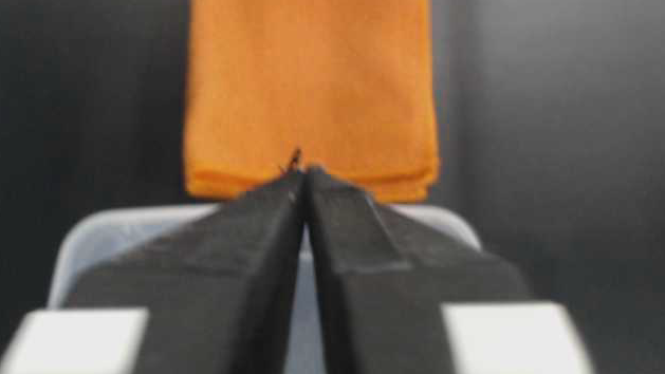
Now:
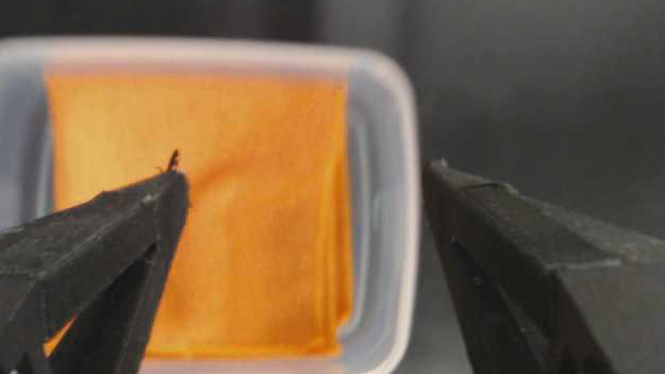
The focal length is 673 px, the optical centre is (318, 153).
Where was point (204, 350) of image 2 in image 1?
out of view
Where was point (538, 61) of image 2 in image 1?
[598, 202]
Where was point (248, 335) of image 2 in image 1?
out of view
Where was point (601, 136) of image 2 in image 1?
out of view
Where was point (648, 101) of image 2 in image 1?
out of view
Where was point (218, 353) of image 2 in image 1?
out of view
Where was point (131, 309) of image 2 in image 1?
on the gripper
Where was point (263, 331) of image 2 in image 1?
out of view
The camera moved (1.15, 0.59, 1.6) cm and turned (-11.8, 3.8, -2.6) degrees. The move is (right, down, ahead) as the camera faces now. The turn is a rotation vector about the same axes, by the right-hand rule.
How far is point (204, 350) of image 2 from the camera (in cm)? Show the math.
In image 1: out of view, so can't triangulate
Depth ≈ 34.9 cm
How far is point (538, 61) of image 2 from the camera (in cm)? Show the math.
In image 1: (598, 202)
Lens distortion: small
With the camera's turn undone = (598, 202) rotated by (11.8, -3.8, 2.6) degrees = (549, 75)
Disparity in y = 75 − 61 = 14 px
Pixels from centre = 75 − 153 = -78 px
Depth = (focal length × move down − pixels from centre × move ahead) / disparity = (673 × 0.59 − (-78) × 1.6) / 14 = (397.07 − (-124.8)) / 14 = 521.87 / 14 = 37.3 cm
